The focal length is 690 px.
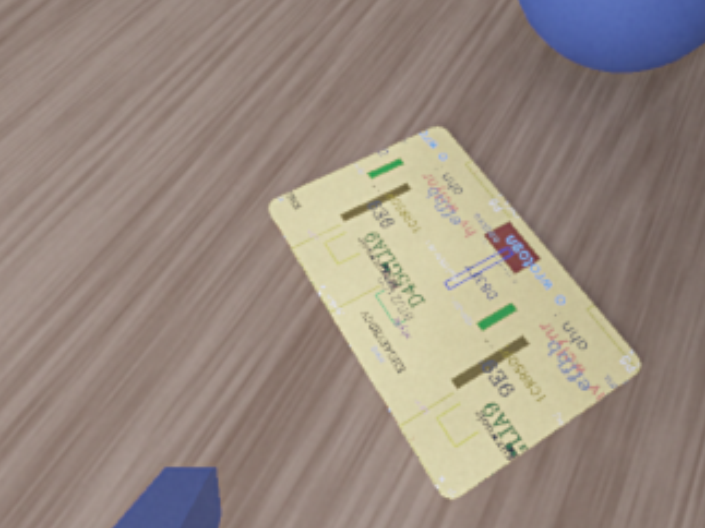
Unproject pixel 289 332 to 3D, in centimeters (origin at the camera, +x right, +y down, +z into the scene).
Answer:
(-1.4, 1.5, 16.5)

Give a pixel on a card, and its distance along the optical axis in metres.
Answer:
[452, 306], 0.164 metres

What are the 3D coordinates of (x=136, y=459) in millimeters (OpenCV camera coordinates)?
(-43, 39, 153)

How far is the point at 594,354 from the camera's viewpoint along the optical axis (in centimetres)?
15.5

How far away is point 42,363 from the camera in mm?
166

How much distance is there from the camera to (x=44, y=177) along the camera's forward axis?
193mm

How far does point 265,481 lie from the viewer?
0.487ft

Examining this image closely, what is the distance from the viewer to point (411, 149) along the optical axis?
0.189 m

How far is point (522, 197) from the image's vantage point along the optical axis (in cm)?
17.9

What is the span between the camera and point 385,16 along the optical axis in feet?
0.719

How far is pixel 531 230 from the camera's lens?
0.174 m
